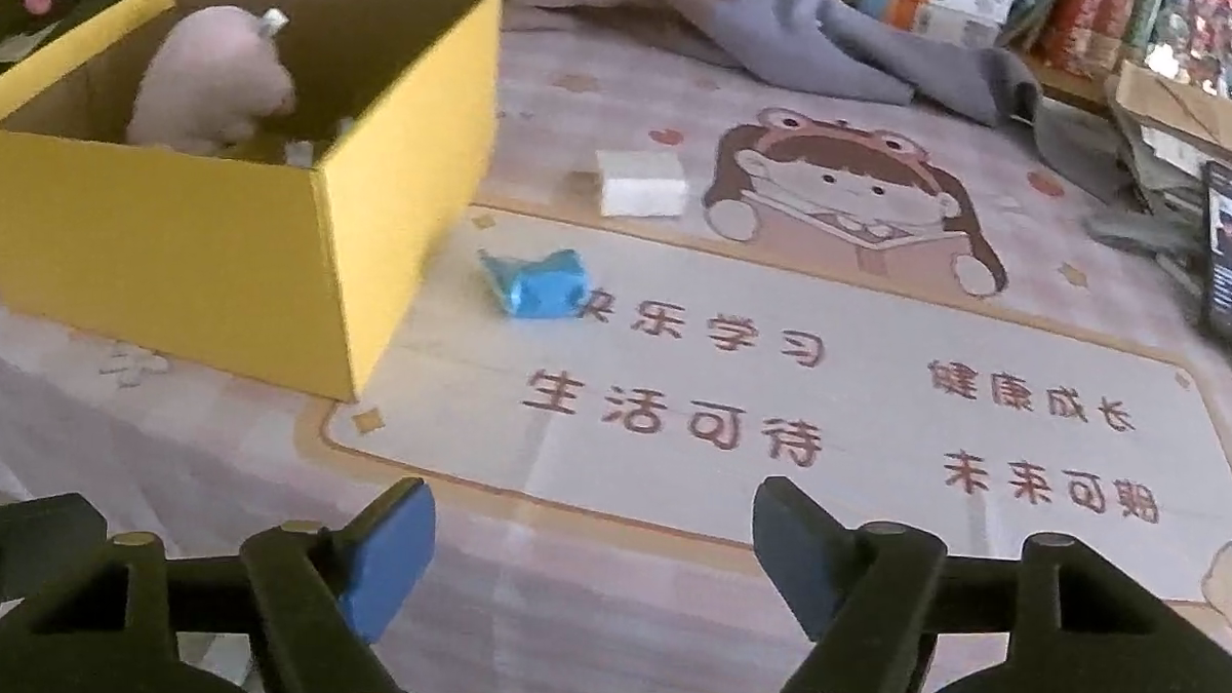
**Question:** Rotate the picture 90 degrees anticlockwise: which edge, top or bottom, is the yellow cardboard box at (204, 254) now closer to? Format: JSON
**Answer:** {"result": "bottom"}

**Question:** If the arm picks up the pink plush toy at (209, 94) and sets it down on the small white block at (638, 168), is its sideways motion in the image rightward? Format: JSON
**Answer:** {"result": "yes"}

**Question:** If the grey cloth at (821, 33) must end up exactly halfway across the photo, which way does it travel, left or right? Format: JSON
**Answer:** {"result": "left"}

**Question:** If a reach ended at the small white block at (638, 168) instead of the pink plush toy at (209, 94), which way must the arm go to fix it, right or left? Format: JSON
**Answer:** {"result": "left"}

